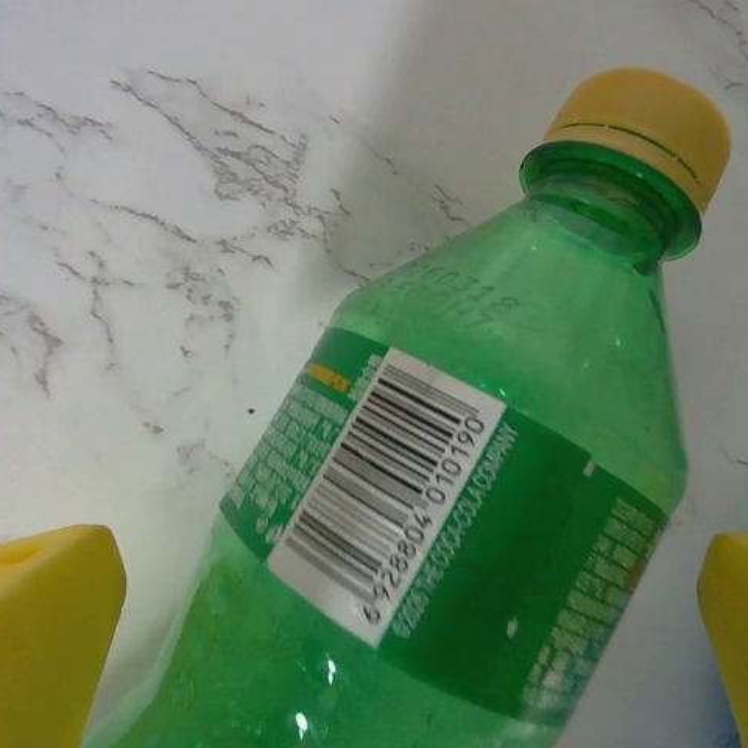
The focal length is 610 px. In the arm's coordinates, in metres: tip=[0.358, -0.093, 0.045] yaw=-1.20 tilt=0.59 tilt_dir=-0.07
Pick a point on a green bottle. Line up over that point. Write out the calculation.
Green bottle: at (454, 515)
Where the gripper would land: (410, 561)
Offset right in the picture ≈ 0.000 m
Offset up in the picture ≈ 0.012 m
Picture right, in the arm's axes = (cos(yaw), sin(yaw)) = (cos(-1.20), sin(-1.20)) = (0.362, -0.932)
Picture up, in the arm's axes = (-sin(yaw), cos(yaw)) = (0.932, 0.362)
Move = offset right × picture right + offset up × picture up = 0.000 × (0.362, -0.932) + 0.012 × (0.932, 0.362) = (0.011, 0.004) m
Target = tip + move = (0.358, -0.093) + (0.011, 0.004) = (0.369, -0.089) m
Distance to move = √(0.011² + 0.004²) = 0.012 m
Lined up before the move (within 0.02 m)? 0.012 < 0.02, so yes
